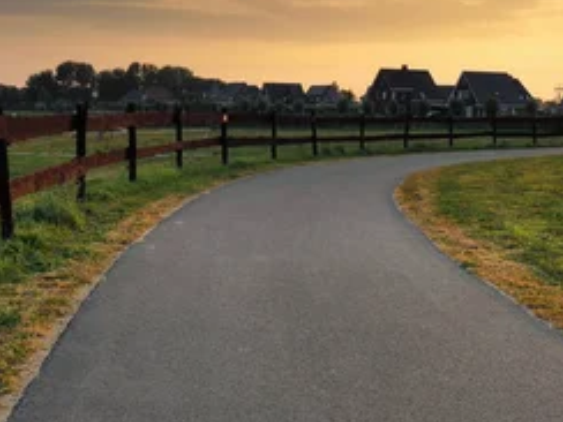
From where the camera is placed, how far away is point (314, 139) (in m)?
27.2

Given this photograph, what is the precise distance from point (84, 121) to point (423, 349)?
28.8ft

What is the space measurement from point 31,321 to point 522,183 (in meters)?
14.3

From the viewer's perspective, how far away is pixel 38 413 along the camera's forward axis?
4.58 m

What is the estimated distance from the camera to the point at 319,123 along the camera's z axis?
98.2ft

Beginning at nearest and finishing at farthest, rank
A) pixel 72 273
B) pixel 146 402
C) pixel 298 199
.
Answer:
1. pixel 146 402
2. pixel 72 273
3. pixel 298 199

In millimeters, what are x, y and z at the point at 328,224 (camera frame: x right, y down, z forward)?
(708, 196, 11471)

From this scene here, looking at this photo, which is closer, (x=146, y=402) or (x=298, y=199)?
(x=146, y=402)

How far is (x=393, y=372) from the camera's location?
17.4ft

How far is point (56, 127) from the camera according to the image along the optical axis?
39.3 feet

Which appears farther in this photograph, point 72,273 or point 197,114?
point 197,114

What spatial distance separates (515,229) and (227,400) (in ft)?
25.1

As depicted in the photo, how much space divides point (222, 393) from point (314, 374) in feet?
2.27

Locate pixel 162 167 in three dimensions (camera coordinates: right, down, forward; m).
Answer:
(-3.05, -1.14, 19.65)

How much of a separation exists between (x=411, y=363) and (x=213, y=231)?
5631 millimetres

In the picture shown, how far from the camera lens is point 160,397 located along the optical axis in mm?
4820

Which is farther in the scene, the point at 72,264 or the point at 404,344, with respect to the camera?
the point at 72,264

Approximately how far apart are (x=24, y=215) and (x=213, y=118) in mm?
11857

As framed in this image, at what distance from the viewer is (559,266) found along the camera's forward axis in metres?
8.92

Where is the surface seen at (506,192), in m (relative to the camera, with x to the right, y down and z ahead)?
(4.78, -0.40, 16.24)

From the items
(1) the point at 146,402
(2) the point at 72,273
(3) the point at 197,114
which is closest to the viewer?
(1) the point at 146,402

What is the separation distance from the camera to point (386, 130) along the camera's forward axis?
50331mm

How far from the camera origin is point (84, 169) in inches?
488
